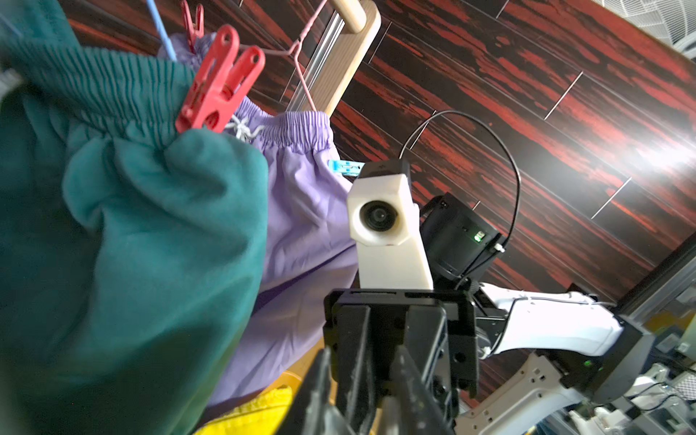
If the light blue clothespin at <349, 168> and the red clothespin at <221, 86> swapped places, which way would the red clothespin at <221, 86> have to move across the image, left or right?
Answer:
right
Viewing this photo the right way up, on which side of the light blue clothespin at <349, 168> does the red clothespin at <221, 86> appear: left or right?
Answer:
left
